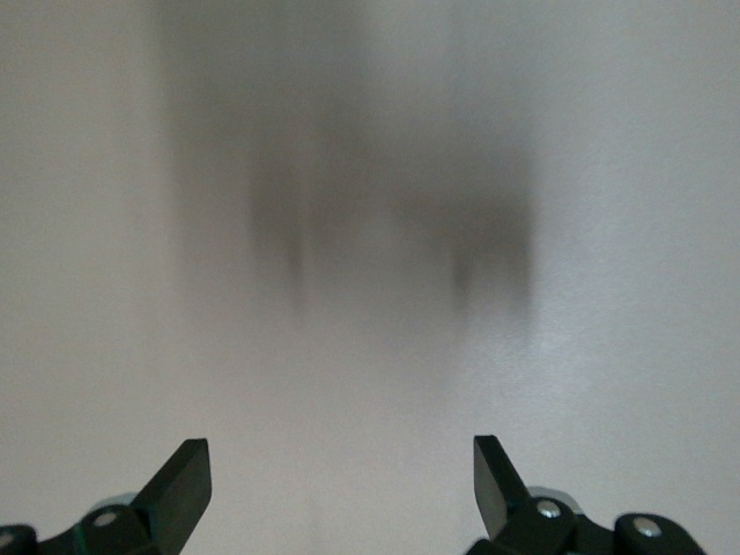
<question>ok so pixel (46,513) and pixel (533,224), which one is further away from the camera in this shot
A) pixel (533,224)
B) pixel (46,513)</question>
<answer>B</answer>
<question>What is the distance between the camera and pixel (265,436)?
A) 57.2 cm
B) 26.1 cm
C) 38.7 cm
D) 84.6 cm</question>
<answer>B</answer>
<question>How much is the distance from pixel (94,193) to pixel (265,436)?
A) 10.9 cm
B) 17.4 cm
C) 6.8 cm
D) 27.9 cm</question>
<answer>B</answer>
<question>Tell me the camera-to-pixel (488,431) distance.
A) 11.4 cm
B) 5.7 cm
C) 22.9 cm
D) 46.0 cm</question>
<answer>C</answer>
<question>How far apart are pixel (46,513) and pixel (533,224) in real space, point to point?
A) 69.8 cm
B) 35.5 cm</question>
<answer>B</answer>
